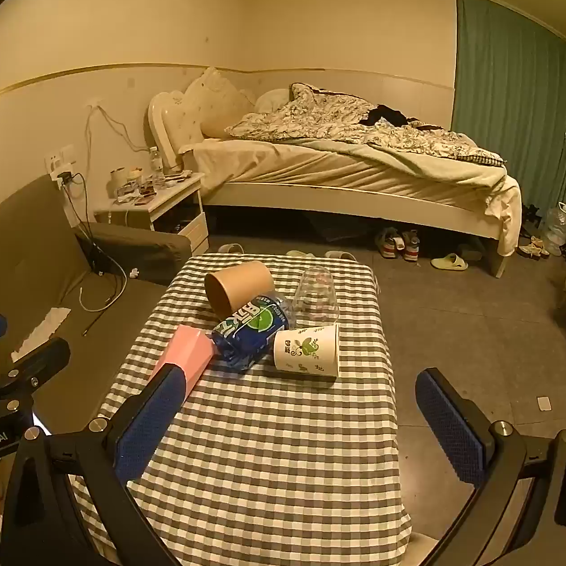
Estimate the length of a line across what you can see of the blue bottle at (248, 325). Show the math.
Actual size ≈ 6.9 cm
Edges: (238, 310), (267, 352)
Apparent size = √((267 - 238)² + (352 - 310)²) = 51 px
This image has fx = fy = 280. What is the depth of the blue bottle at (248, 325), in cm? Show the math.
Distance from the camera = focal length · actual size / apparent size = 280 · 6.9 / 51 = 37.9 cm
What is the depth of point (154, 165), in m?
1.030
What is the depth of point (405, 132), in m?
1.415
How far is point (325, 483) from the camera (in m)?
0.248
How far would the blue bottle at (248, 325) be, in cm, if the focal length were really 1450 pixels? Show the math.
Distance from the camera = focal length · actual size / apparent size = 1450 · 6.9 / 51 = 196.2 cm
